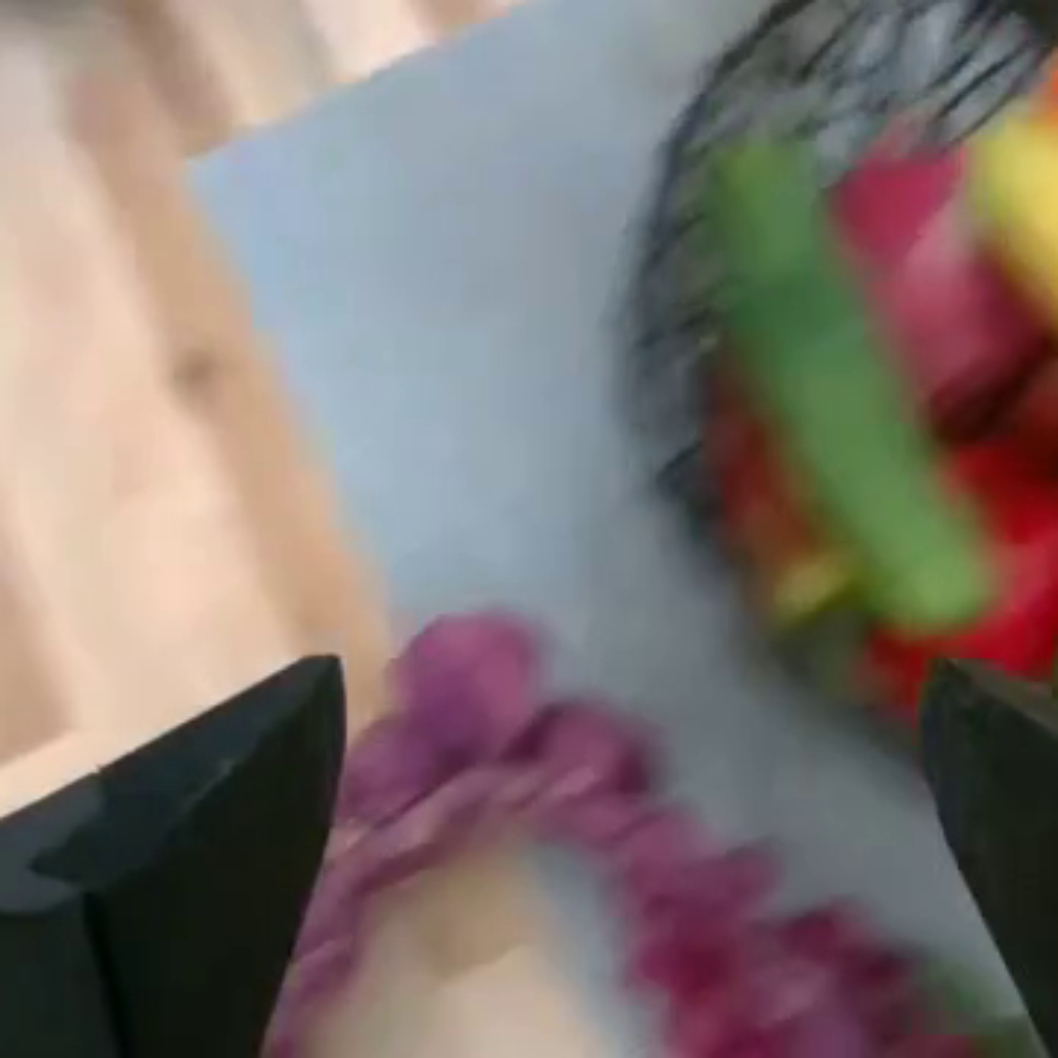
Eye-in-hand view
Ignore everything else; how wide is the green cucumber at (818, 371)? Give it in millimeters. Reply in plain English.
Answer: The breadth of the green cucumber at (818, 371) is about 38mm.
